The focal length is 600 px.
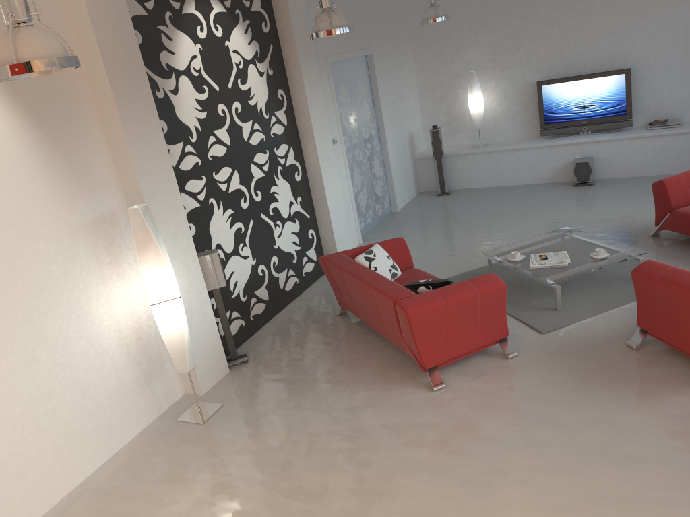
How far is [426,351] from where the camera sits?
460 centimetres

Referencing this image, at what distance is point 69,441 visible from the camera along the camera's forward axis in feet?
13.9

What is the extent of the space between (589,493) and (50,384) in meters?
3.51

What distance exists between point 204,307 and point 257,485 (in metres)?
1.80

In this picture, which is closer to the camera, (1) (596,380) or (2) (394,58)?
(1) (596,380)

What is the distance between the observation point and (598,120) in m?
9.33

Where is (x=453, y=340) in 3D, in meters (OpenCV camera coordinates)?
(0.85, 0.64, 4.69)

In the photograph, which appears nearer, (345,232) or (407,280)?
(407,280)

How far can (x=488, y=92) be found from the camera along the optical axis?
10121 millimetres

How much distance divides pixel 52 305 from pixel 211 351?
59.9 inches

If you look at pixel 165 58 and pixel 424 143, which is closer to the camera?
pixel 165 58

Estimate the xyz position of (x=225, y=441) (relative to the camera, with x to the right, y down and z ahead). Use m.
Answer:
(-0.89, 1.37, 4.47)

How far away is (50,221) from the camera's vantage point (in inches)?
163

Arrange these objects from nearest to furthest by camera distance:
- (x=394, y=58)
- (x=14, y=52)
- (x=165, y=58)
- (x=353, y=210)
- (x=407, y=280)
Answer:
(x=14, y=52) < (x=165, y=58) < (x=407, y=280) < (x=353, y=210) < (x=394, y=58)

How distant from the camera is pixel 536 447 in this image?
12.4 ft

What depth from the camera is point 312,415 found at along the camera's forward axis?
459 centimetres

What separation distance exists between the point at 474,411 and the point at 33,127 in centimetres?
361

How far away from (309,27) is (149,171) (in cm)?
318

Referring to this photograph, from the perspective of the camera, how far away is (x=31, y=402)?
399cm

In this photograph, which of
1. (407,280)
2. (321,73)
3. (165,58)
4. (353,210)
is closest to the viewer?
(165,58)

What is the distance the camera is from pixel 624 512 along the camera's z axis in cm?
318

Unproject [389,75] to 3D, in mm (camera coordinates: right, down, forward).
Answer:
(700, -2912, 9476)

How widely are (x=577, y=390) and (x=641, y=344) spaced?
2.71 feet
